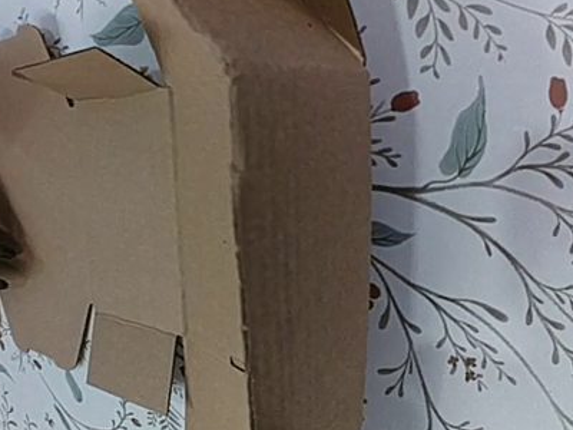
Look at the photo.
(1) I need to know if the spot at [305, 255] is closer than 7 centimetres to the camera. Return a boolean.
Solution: false
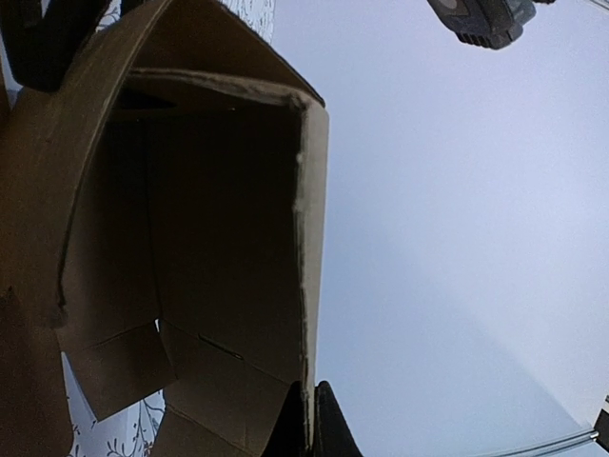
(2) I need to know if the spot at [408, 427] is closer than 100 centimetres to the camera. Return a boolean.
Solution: true
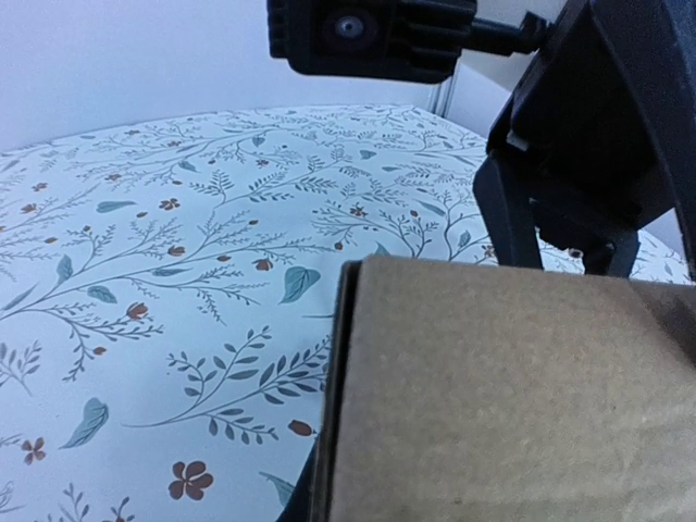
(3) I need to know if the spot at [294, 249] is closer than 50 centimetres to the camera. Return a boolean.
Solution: true
